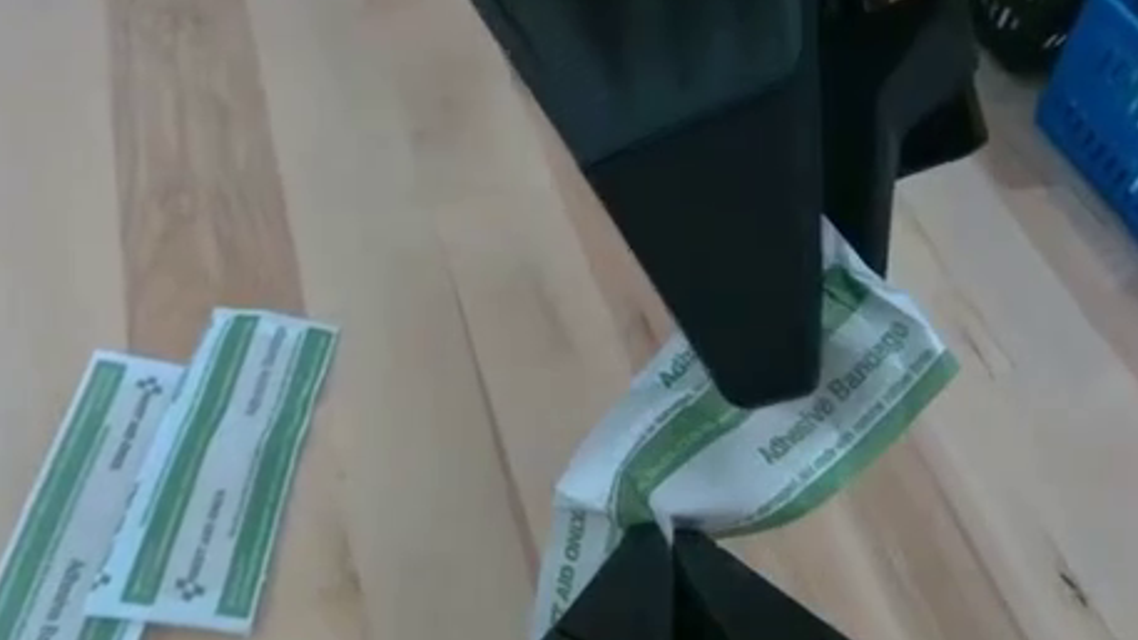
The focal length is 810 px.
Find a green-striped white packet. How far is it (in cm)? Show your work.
Location: (183, 576)
Endpoints: (151, 453), (285, 492)
Size in the image = √((285 - 151)² + (492 - 453)²) = 140 px
Real size ≈ 3.5 cm
Depth = focal length · real size / size in the image = 810 · 3.5 / 140 = 20.2 cm
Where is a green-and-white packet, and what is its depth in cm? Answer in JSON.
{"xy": [708, 466], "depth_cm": 11.4}
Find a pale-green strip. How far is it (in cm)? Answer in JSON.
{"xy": [78, 439], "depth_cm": 19.9}
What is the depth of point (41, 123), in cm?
24.9
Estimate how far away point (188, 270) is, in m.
0.230
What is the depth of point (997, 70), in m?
0.364
